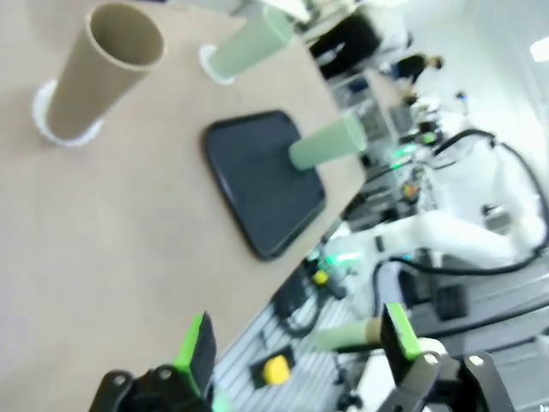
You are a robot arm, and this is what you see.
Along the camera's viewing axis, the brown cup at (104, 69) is 21.5 cm out.
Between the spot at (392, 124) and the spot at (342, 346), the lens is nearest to the spot at (342, 346).
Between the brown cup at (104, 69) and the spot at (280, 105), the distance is 58.2 cm.
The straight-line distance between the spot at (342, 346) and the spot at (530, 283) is 379.2 cm.
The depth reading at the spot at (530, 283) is 292.3 cm.
